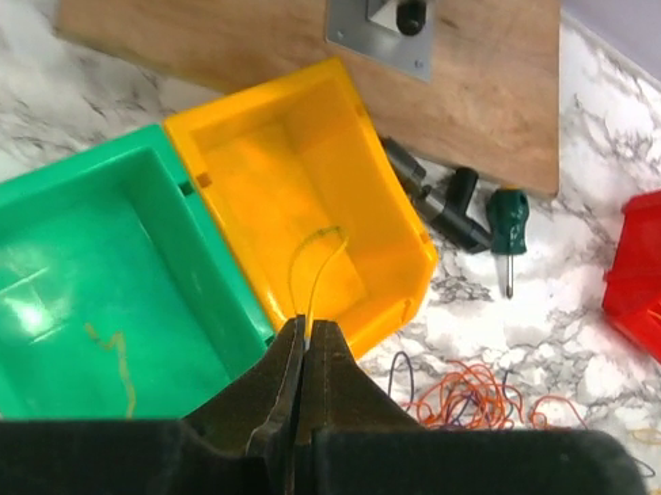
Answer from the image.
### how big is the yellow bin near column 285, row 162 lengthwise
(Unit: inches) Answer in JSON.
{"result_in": 7.0}

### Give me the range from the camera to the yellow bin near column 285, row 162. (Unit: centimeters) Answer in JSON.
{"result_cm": 37.5}

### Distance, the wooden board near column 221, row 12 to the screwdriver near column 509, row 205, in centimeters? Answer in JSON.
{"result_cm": 27.3}

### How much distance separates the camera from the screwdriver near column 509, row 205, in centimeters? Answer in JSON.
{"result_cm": 45.4}

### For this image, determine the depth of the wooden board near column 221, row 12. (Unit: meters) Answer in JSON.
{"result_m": 0.353}

